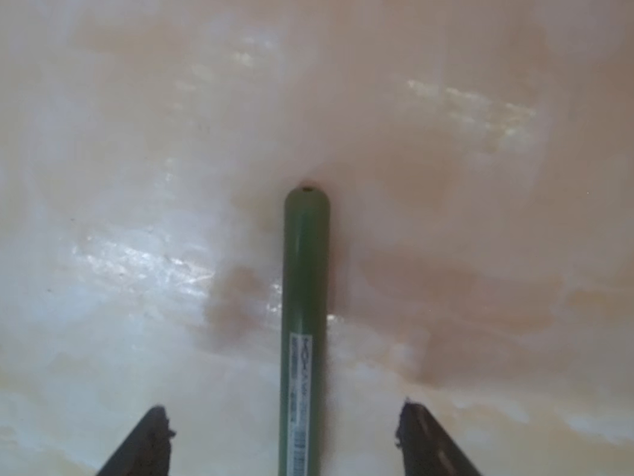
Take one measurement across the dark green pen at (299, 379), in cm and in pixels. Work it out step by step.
True size ≈ 1.1 cm
Endpoints: (279, 379), (325, 381)
Size in the image = √((325 − 279)² + (381 − 379)²) = 46 px
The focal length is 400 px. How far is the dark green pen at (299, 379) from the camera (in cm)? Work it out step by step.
Depth = focal length × true size / size in the image = 400 × 1.1 / 46 = 9.6 cm
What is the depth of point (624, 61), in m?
0.08
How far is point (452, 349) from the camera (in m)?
0.10
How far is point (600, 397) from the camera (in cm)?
10.0
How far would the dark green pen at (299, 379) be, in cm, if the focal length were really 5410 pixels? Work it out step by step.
Depth = focal length × true size / size in the image = 5410 × 1.1 / 46 = 129.4 cm
